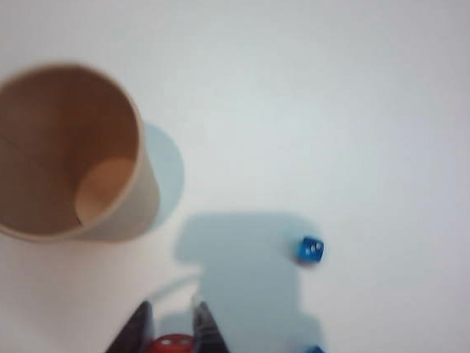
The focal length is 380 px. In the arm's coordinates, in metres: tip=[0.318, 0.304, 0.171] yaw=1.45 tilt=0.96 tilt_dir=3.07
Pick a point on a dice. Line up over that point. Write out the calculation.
Dice: at (312, 247)
Where the gripper would land: (211, 312)
Offset right in the image ≈ 0.060 m
Offset up in the image ≈ 0.036 m
Image right, in the arm's axes = (cos(yaw), sin(yaw)) = (cos(1.45), sin(1.45)) = (0.121, 0.993)
Image up, in the arm's axes = (-sin(yaw), cos(yaw)) = (-0.993, 0.121)
Move = offset right × image right + offset up × image up = 0.060 × (0.121, 0.993) + 0.036 × (-0.993, 0.121) = (-0.028, 0.064) m
New position = tip + move = (0.318, 0.304) + (-0.028, 0.064) = (0.290, 0.368) m
Distance to move = √((-0.028)² + 0.064²) = 0.070 m
Lined up to begin with (within 0.02 m)? 0.070 ≥ 0.02, so no
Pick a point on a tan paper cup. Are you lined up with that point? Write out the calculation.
Tan paper cup: at (60, 170)
Where the gripper would land: (211, 312)
Offset right in the image ≈ -0.088 m
Offset up in the image ≈ 0.075 m
Image right, in the arm's axes = (cos(yaw), sin(yaw)) = (cos(1.45), sin(1.45)) = (0.121, 0.993)
Image up, in the arm's axes = (-sin(yaw), cos(yaw)) = (-0.993, 0.121)
Move = offset right × image right + offset up × image up = -0.088 × (0.121, 0.993) + 0.075 × (-0.993, 0.121) = (-0.085, -0.078) m
New position = tip + move = (0.318, 0.304) + (-0.085, -0.078) = (0.233, 0.226) m
Distance to move = √((-0.085)² + (-0.078)²) = 0.115 m
Lined up (within 0.02 m)? 0.115 ≥ 0.02, so no
